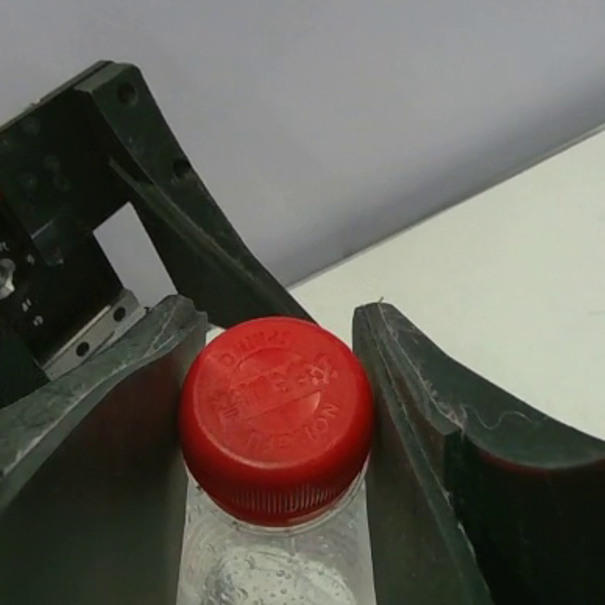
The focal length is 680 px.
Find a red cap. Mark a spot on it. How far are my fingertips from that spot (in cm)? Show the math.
Where the fingertips would meet: at (277, 313), depth ≈ 14.9 cm
Red cap: at (275, 418), depth ≈ 10.4 cm
Forward = object depth - fingertip depth = 10.4 - 14.9 = -4.5 cm
Right of the fingertips ≈ 0.1 cm
Down from the fingertips ≈ 1.1 cm
Total distance = √(forward² + right² + down²) = √((-4.5)² + 0.1² + 1.1²) = 4.6 cm
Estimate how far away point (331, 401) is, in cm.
10.5
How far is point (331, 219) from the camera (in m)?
0.73
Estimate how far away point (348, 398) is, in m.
0.11
